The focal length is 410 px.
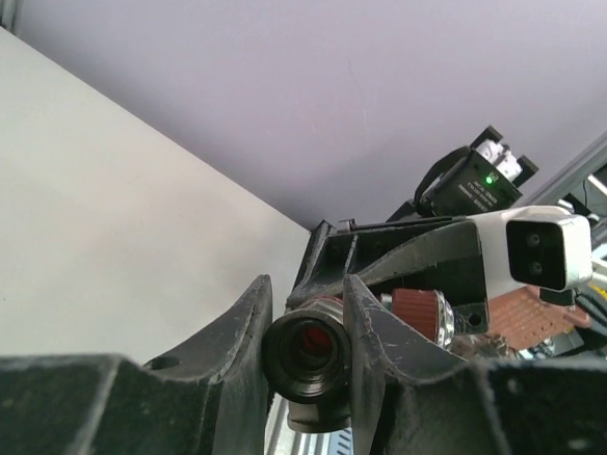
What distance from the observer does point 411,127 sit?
75.7 centimetres

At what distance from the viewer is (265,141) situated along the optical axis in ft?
2.69

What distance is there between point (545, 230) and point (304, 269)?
0.53m

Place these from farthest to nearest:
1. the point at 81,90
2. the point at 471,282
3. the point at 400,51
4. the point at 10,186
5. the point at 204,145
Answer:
the point at 204,145 → the point at 81,90 → the point at 400,51 → the point at 10,186 → the point at 471,282

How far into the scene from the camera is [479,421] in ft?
0.10

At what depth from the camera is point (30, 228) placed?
19.43 inches

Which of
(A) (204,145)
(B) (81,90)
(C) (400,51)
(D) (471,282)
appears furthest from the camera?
(A) (204,145)

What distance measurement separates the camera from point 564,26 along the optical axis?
24.92 inches

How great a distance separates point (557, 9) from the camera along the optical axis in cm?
62.4

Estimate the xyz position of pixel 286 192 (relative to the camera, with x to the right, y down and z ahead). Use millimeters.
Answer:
(-36, -74, 870)

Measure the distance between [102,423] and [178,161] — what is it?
0.77 metres

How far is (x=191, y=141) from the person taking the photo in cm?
84.7

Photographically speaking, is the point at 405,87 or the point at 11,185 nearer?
the point at 11,185

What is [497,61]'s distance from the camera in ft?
2.22

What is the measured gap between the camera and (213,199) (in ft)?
2.41

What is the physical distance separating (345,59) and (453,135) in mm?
243

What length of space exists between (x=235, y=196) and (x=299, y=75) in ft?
0.84

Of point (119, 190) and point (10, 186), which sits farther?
point (119, 190)

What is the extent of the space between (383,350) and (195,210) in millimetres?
641

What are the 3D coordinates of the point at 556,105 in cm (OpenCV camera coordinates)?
(44.2, -21.3, 69.3)

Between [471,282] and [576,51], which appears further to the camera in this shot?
[576,51]

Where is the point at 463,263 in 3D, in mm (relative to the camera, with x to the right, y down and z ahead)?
(100, 22, 249)

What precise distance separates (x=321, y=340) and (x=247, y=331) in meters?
0.03
